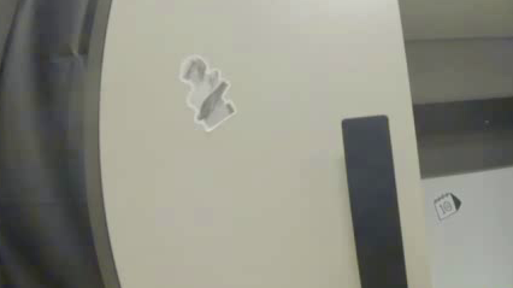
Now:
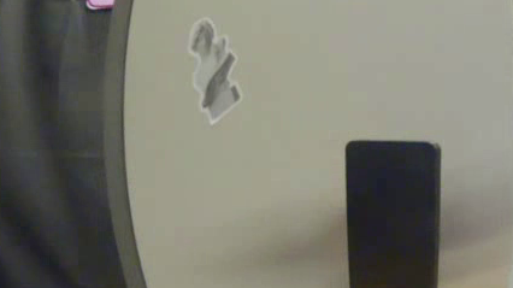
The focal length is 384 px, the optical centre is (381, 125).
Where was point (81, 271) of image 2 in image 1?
out of view
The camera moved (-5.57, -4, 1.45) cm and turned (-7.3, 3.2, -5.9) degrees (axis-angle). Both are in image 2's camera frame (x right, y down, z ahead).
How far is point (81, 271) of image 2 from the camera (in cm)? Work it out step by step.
Match in image 1: out of view, so can't triangulate
Depth by eye ≈ 66.3 cm
